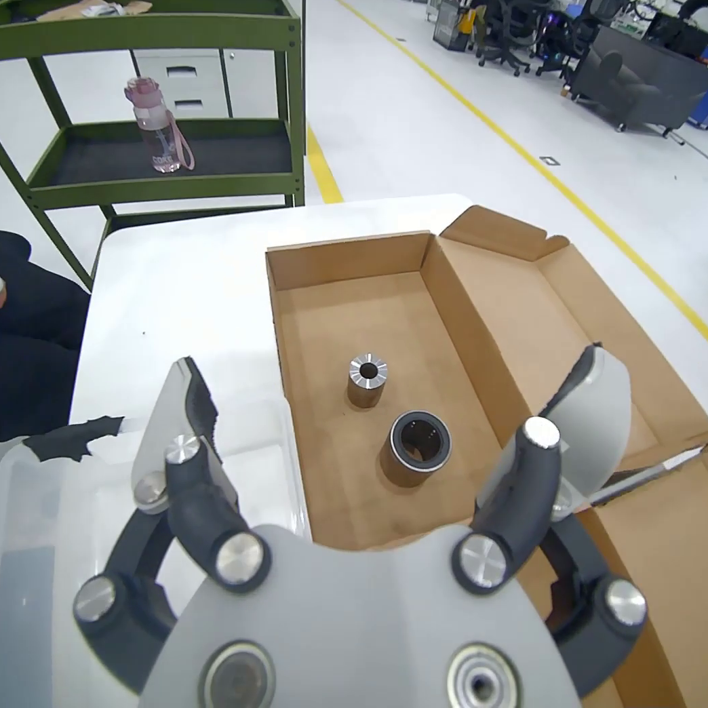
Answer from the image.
Camera distance of the small steel cylinder @ (367, 371)?
A. 15.5 cm B. 22.3 cm C. 32.2 cm
C. 32.2 cm

Wider than 2 cm? I mean the small steel cylinder @ (367, 371).
A. Yes B. No
A. Yes

What is the length of the small steel cylinder @ (367, 371) at its widest or tallest, whichever is longer?
A. 1.6 cm B. 11.0 cm C. 5.8 cm D. 3.0 cm
C. 5.8 cm

distance from camera to the green shelf cart @ (93, 164)?
A. 42.0 cm B. 82.6 cm
B. 82.6 cm

